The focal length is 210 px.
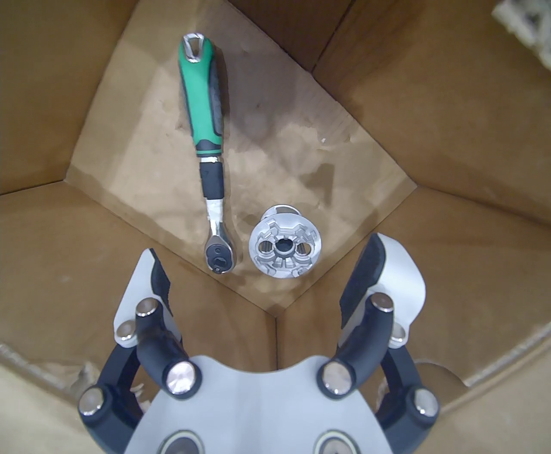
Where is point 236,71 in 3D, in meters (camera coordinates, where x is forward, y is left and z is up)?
(0.170, 0.027, 0.129)

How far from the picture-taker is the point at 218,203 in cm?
19.7

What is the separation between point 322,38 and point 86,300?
0.229 metres

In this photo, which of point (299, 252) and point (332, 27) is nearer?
point (332, 27)

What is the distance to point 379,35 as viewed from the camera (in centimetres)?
8.0

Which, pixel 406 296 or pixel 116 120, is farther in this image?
pixel 116 120

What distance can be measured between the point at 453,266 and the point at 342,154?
0.404 feet

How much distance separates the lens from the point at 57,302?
130 mm

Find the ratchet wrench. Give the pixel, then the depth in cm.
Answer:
(207, 129), 16.8 cm

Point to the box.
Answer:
(430, 129)

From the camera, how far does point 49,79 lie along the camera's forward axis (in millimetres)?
132

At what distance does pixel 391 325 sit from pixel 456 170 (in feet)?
0.372

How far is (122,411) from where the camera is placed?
62 mm

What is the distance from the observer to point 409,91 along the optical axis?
0.096 meters

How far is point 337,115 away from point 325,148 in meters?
0.029

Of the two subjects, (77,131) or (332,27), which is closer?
(332,27)

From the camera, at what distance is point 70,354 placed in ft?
0.377

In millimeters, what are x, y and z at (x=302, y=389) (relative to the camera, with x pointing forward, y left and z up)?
(56, -9, -46)

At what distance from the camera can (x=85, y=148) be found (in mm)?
198

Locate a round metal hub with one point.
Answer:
(284, 250)
